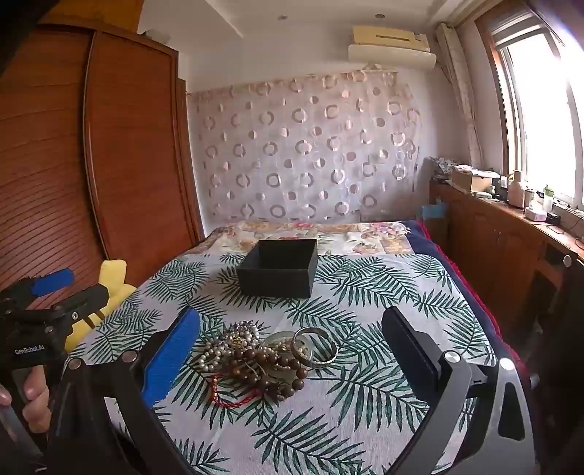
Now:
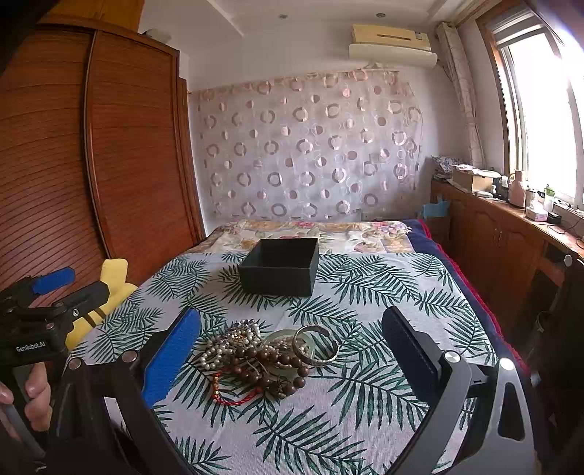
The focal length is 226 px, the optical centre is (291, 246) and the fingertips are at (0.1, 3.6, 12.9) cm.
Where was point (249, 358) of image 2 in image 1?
[248, 360]
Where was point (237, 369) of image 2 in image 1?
[235, 371]
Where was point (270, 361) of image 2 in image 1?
[269, 363]
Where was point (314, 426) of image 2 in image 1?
[313, 428]
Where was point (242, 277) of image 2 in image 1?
[241, 279]
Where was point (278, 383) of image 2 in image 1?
[277, 385]
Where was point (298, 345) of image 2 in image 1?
[296, 346]
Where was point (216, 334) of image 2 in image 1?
[215, 336]
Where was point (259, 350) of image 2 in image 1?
[258, 352]
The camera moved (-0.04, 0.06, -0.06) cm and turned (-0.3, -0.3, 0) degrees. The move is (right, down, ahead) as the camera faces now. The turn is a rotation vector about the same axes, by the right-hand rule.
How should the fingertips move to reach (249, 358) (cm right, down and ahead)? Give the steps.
Match in image 1: (248, 360)
Lens distortion: too large to triangulate
Depth by eye ≈ 24.4 cm
Right of the camera ≈ -5.0 cm
Down from the camera ≈ 13.6 cm
From the fingertips = (right, down, depth) - fingertips = (-5.0, 13.6, 24.4) - (0.1, 3.6, 12.9) = (-5.1, 10.0, 11.5) cm
Between the fingers? no
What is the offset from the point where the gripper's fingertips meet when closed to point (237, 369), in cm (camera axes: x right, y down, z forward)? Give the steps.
Match in image 1: (235, 371)
Lens distortion: too large to triangulate
Depth by eye ≈ 23.4 cm
Right of the camera ≈ -6.4 cm
Down from the camera ≈ 14.7 cm
From the fingertips = (right, down, depth) - fingertips = (-6.4, 14.7, 23.4) - (0.1, 3.6, 12.9) = (-6.5, 11.1, 10.5) cm
Between the fingers? no
